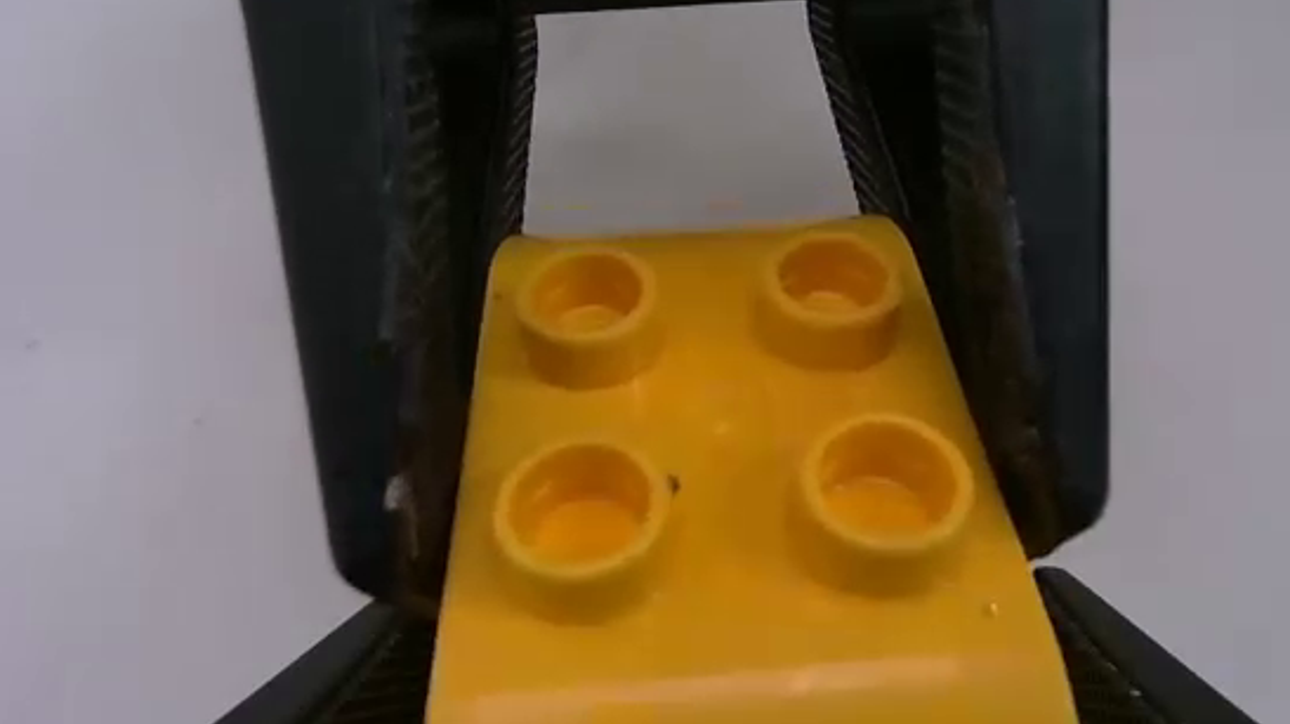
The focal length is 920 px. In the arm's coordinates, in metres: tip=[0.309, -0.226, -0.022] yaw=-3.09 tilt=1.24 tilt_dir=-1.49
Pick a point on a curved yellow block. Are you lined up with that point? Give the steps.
Curved yellow block: pixel (706, 430)
Going straight down, the gripper lands at: (730, 628)
Gap right in the picture ≈ 0.002 m
Gap up in the picture ≈ -0.007 m (measured in the arm's xy plane; from this camera angle, the point appears above the landing spot)
Picture right, in the arm's axes = (cos(yaw), sin(yaw)) = (cos(-3.09), sin(-3.09)) = (-0.999, -0.052)
Picture up, in the arm's axes = (-sin(yaw), cos(yaw)) = (0.052, -0.999)
Move = gap right * picture right + gap up * picture up = 0.002 * (-0.999, -0.052) + (-0.007) * (0.052, -0.999) = (-0.002, 0.007) m
Goal = tip + move = (0.309, -0.226) + (-0.002, 0.007) = (0.307, -0.219) m
Distance to move = sqrt((-0.002)^2 + 0.007^2) = 0.007 m
Lined up (within 0.02 m)? 0.007 < 0.02, so yes
